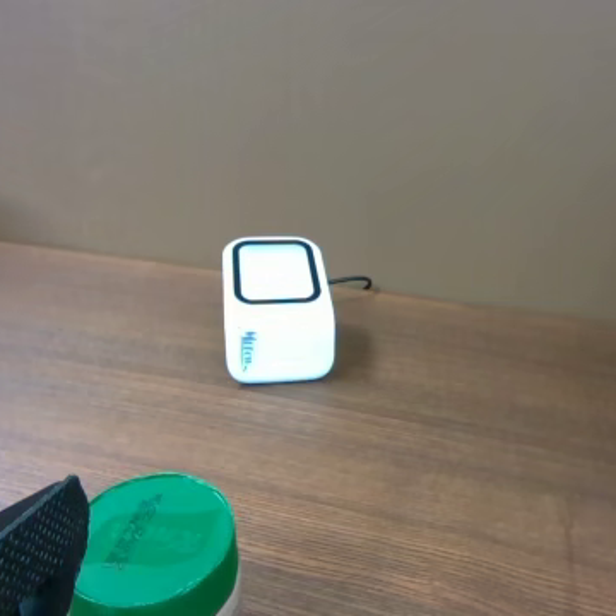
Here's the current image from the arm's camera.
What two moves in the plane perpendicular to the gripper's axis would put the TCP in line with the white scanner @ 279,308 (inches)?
Move 2.5 inches to the left and 4.6 inches down.
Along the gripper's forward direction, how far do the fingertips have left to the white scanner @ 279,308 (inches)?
About 13.2 inches, forward only.
